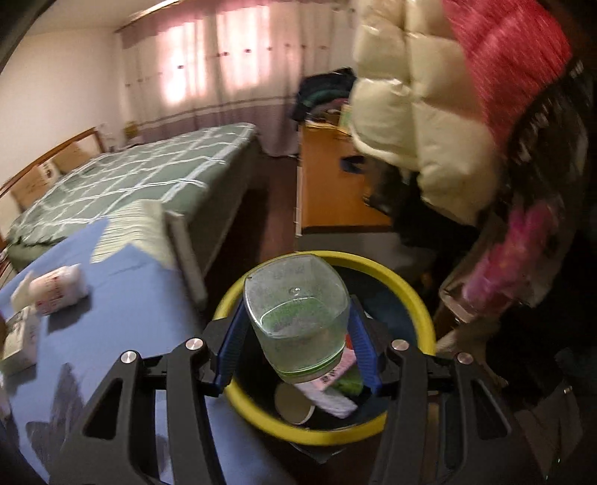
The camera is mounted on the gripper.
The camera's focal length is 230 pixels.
Operator: Which of these is closer to the viewer: the surface at 424,362 or the yellow-rimmed trash bin near 406,287?
Robot: surface at 424,362
Operator: Can you tell how far the surface at 240,179 is from the camera in m? Digits only.
Robot: 1.44
Operator: Check which of the surface at 132,95 and the surface at 280,242 is farther from the camera.
Robot: surface at 132,95
